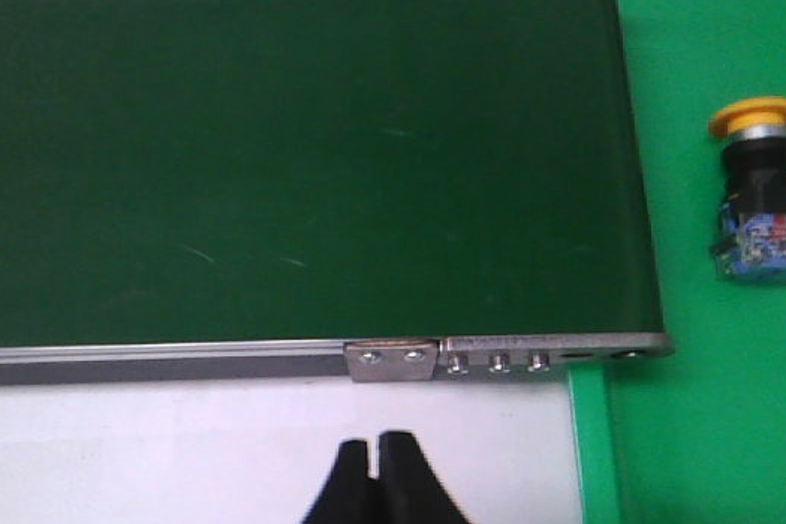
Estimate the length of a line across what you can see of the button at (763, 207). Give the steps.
Actual span: about 7.5 cm
Opposite edges: (749, 100), (772, 276)
Span in the image = sqrt((772 - 749)^2 + (276 - 100)^2) = 177 px
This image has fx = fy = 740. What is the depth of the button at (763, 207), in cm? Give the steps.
Distance from the camera = focal length * actual span / span in the image = 740 * 7.5 / 177 = 31.4 cm
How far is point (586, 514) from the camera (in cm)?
27.8
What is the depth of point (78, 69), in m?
0.28
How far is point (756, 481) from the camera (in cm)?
30.5
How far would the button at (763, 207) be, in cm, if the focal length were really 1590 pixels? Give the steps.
Distance from the camera = focal length * actual span / span in the image = 1590 * 7.5 / 177 = 67.4 cm
